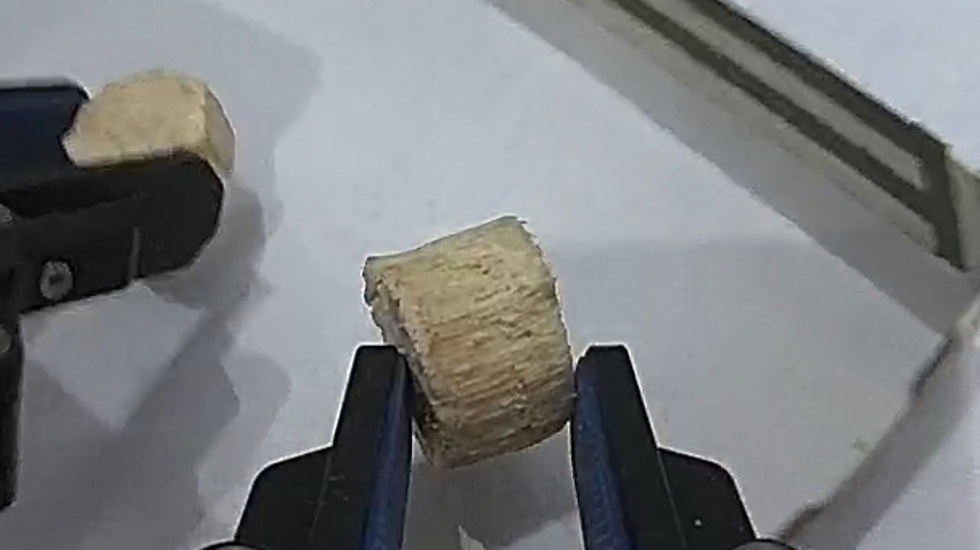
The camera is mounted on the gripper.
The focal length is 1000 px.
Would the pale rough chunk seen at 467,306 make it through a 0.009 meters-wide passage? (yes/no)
No.
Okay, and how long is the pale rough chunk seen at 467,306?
0.028 meters.
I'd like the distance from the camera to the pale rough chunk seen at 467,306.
0.117 meters.
